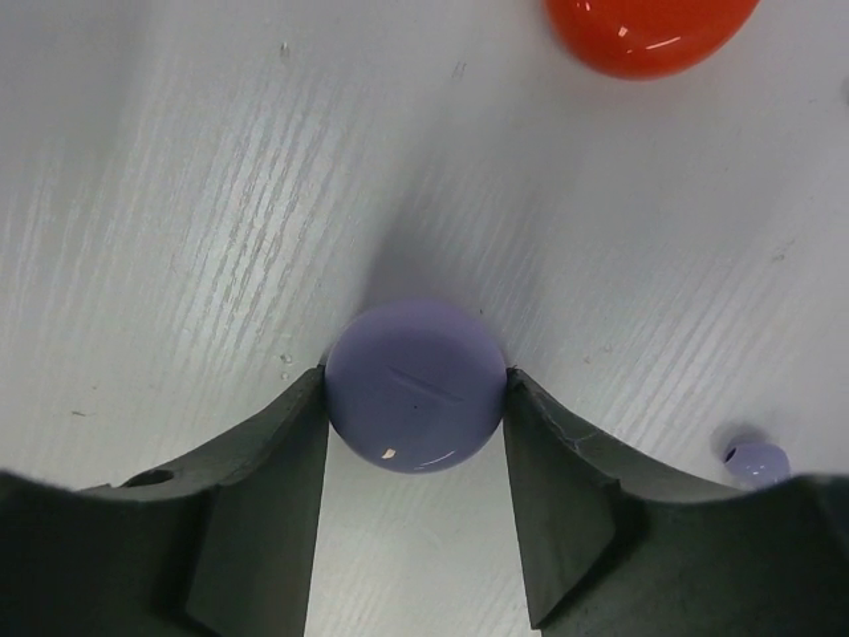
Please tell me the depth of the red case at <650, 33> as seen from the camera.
10.8 centimeters.

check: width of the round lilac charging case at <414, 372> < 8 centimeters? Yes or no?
yes

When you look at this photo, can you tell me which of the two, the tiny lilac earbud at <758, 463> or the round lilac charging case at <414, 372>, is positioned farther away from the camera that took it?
The tiny lilac earbud sits farther back.

